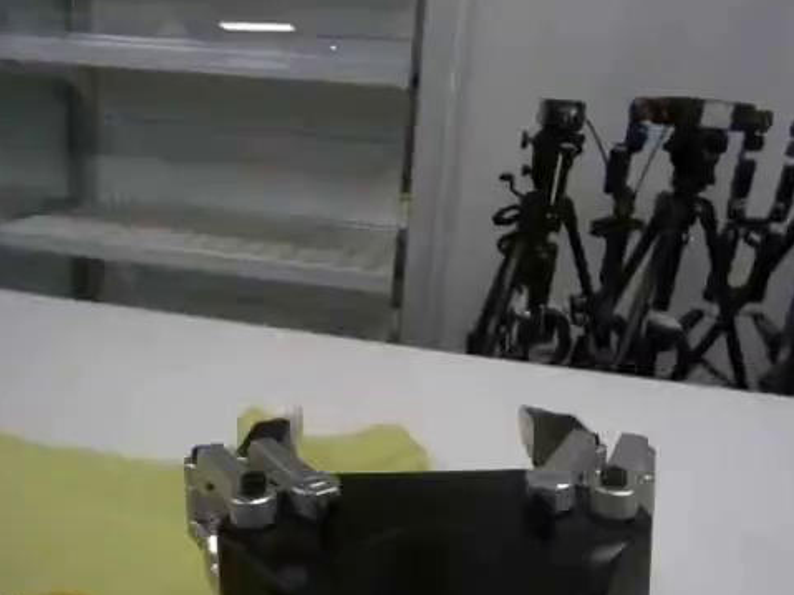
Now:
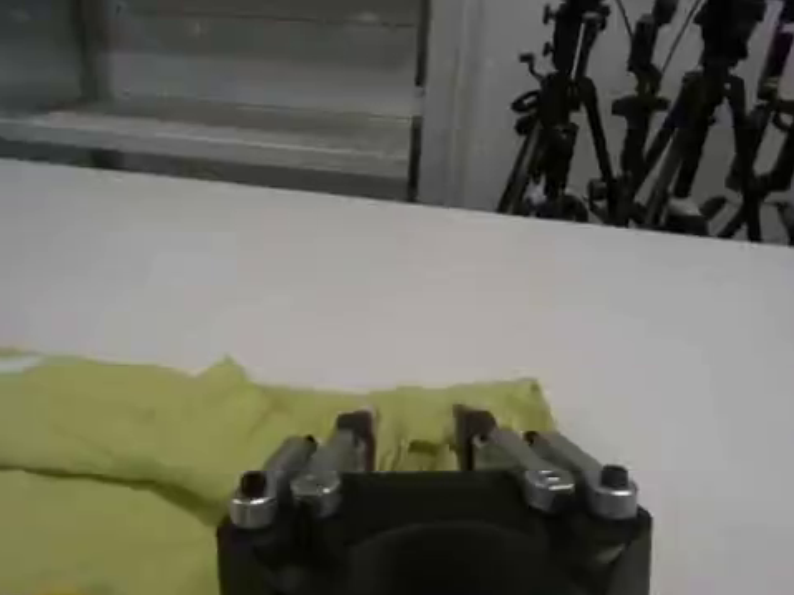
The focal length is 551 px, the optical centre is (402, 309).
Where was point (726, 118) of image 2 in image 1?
[700, 237]
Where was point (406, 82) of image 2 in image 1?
[390, 194]
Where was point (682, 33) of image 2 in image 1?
[652, 158]
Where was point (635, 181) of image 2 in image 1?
[615, 295]
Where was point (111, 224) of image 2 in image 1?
[80, 370]
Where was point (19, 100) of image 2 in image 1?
[3, 204]
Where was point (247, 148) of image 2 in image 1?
[231, 259]
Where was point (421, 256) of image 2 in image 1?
[406, 411]
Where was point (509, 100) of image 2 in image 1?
[490, 213]
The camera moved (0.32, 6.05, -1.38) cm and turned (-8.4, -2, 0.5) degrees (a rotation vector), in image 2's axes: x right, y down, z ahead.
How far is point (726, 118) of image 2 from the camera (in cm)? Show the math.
Same point in image 1: (700, 237)
Lens distortion: small
With the camera's turn undone = (700, 237) rotated by (8.4, 2, -0.5) degrees = (734, 147)
Disparity in y = 147 - 118 = 29 px
Pixels from centre = 147 - 309 = -162 px
Depth = (focal length * move down - pixels from centre * move ahead) / disparity = (551 * 6.05 - (-162) * (-1.38)) / 29 = (3333.55 - 223.56) / 29 = 3109.99 / 29 = 107.2 cm
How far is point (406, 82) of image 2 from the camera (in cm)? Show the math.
Same point in image 1: (390, 194)
Lens distortion: small
With the camera's turn undone = (390, 194) rotated by (8.4, 2, -0.5) degrees = (408, 106)
Disparity in y = 106 - 82 = 24 px
Pixels from centre = 106 - 309 = -203 px
Depth = (focal length * move down - pixels from centre * move ahead) / disparity = (551 * 6.05 - (-203) * (-1.38)) / 24 = (3333.55 - 280.14) / 24 = 3053.41 / 24 = 127.2 cm
